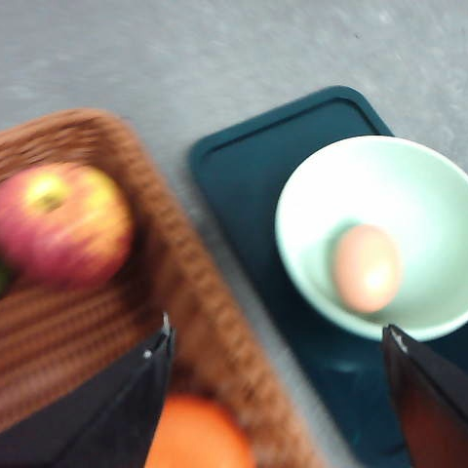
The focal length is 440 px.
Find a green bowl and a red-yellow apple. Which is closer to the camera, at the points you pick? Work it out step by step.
Green bowl: pixel (392, 184), depth ≈ 32.7 cm
Red-yellow apple: pixel (58, 218), depth ≈ 23.4 cm
Depths: 23.4 < 32.7
Closer to the camera: red-yellow apple
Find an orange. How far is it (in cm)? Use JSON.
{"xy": [197, 434], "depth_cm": 20.7}
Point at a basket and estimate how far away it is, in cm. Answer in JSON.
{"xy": [43, 340], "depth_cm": 27.3}
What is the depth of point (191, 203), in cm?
33.2
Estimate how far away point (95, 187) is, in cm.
24.7
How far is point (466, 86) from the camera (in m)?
0.411
